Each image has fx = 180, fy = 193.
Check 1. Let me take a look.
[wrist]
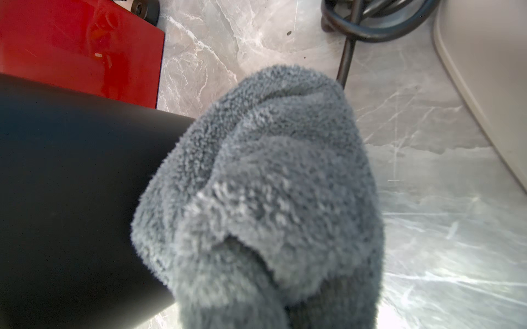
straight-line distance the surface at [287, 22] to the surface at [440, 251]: 0.20 m
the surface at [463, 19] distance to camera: 0.09 m
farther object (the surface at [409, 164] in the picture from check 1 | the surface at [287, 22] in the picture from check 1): the surface at [287, 22] in the picture from check 1
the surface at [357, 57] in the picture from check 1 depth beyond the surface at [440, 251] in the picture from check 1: 0.03 m
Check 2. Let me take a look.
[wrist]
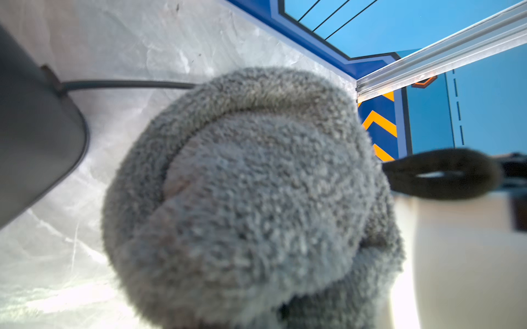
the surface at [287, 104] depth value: 0.06 m
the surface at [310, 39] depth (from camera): 0.35 m
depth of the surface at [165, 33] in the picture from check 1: 0.29 m
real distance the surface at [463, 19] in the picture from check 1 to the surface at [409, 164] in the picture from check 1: 0.08 m
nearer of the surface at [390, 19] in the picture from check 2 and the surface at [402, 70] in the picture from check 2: the surface at [390, 19] in the picture from check 2
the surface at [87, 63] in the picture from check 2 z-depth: 0.17 m
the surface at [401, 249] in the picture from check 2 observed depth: 0.07 m
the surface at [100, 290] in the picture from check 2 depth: 0.16 m
